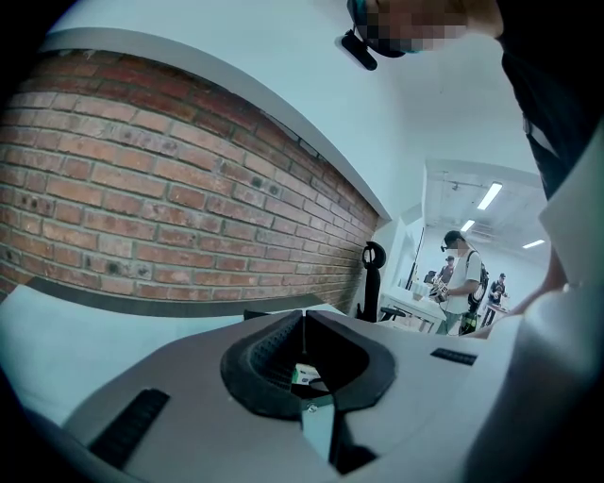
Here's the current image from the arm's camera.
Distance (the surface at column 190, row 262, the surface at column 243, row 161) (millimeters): 353
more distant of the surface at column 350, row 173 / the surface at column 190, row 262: surface at column 350, row 173
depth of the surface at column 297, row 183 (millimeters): 557
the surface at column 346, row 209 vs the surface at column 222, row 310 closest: surface at column 222, row 310
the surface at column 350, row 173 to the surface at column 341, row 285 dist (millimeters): 748
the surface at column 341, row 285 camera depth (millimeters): 994
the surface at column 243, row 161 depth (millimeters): 400
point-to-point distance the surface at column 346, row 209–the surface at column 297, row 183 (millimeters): 401
